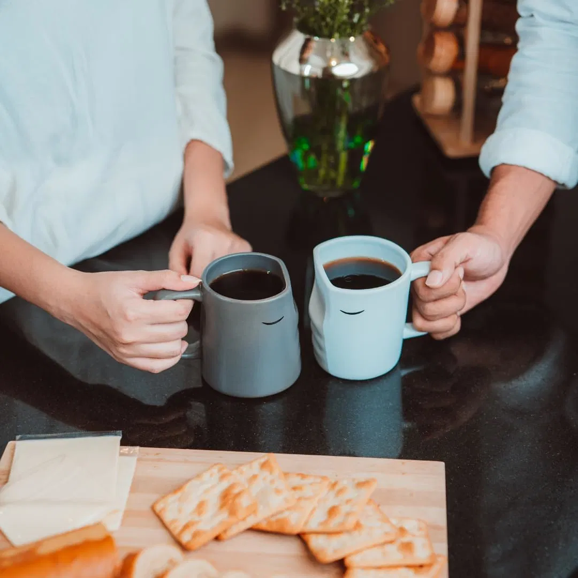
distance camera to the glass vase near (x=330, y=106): 1189 mm
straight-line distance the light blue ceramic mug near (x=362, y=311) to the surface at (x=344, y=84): 325 mm
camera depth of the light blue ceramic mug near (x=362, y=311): 943 mm
